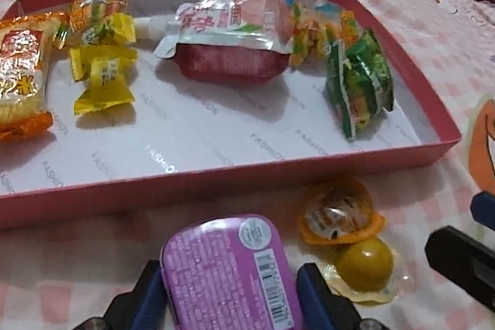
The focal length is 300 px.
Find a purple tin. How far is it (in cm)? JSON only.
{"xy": [230, 284], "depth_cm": 10.2}
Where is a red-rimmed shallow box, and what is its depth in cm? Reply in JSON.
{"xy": [189, 140], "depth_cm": 14.2}
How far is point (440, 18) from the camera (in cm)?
41.4
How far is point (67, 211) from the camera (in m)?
0.105
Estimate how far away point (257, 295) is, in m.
0.101
